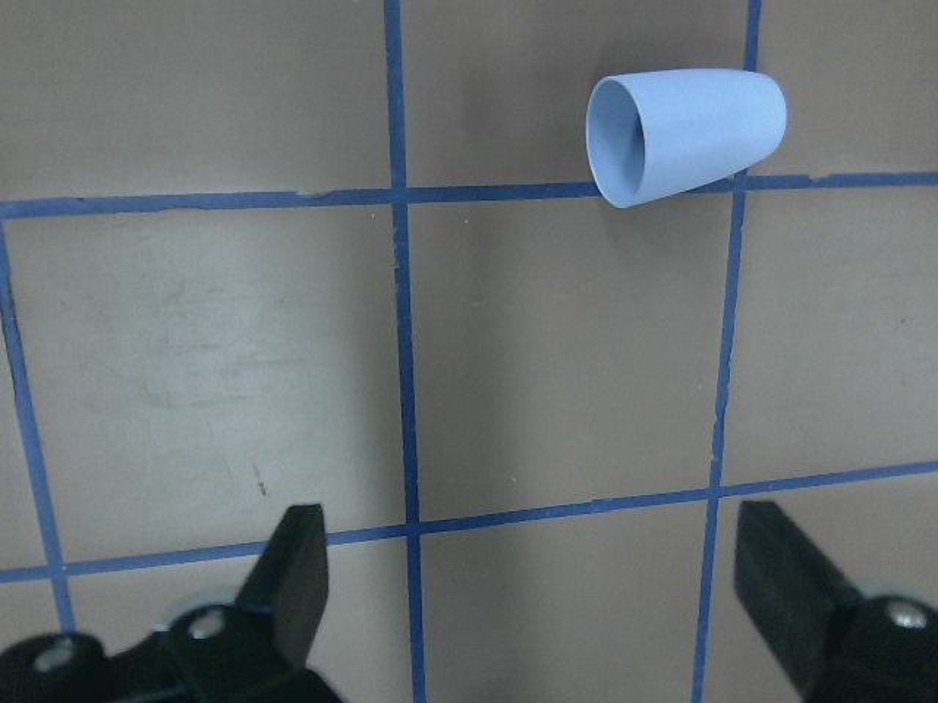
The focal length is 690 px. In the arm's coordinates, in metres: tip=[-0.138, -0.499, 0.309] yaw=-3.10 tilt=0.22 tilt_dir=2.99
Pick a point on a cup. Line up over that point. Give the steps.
Cup: at (669, 132)
Where the gripper would land: (408, 296)
Gap right in the picture: about 0.145 m
Gap up in the picture: about 0.098 m
Picture right, in the arm's axes = (cos(yaw), sin(yaw)) = (cos(-3.10), sin(-3.10)) = (-0.999, -0.042)
Picture up, in the arm's axes = (-sin(yaw), cos(yaw)) = (0.042, -0.999)
Move = gap right * picture right + gap up * picture up = 0.145 * (-0.999, -0.042) + 0.098 * (0.042, -0.999) = (-0.141, -0.104) m
New position = tip + move = (-0.138, -0.499) + (-0.141, -0.104) = (-0.279, -0.603) m
Length of the move = sqrt((-0.141)^2 + (-0.104)^2) = 0.175 m
Lined up already (within 0.02 m)? 0.175 >= 0.02, so no
